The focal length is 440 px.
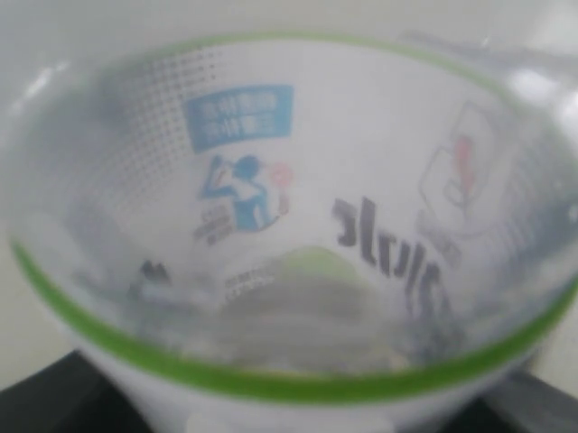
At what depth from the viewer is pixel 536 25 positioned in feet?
1.280

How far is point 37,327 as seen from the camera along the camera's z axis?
0.225m

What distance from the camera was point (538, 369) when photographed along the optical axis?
171 millimetres

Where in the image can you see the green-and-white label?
[298, 226]

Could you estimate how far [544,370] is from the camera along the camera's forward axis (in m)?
0.171

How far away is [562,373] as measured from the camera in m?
0.168

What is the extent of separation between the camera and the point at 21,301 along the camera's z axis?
0.239 metres

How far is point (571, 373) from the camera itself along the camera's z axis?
0.168 m
